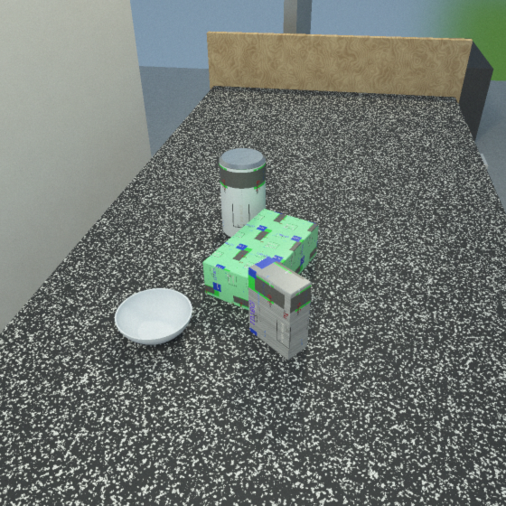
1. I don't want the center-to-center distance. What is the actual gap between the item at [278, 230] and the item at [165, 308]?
Roughly 4.1cm
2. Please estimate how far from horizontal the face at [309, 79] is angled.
Roughly 90°
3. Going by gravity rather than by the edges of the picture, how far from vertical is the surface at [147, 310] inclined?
Roughly 48°
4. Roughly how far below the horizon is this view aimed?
Roughly 35°
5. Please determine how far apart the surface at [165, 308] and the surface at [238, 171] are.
Roughly 21.1cm
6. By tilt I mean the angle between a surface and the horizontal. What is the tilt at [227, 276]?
Roughly 89°
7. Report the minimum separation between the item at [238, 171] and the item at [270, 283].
Roughly 17.2cm
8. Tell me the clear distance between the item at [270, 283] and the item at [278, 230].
Roughly 0.6cm
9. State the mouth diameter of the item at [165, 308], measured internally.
Roughly 8.5cm
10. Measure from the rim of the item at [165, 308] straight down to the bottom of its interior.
Roughly 2.6cm
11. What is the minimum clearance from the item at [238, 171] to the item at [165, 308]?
Roughly 16.6cm
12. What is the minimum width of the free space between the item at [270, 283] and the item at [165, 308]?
Roughly 6.6cm
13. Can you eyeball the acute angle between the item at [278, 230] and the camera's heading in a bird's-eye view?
Roughly 31°
